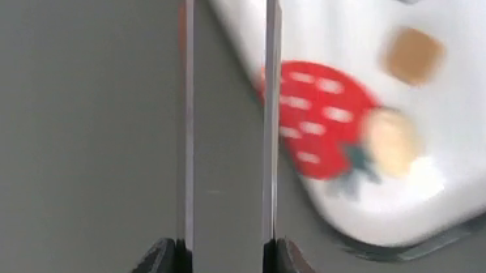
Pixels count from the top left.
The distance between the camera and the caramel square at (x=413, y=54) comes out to 27.7 centimeters.
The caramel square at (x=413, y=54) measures 2.7 centimeters across.
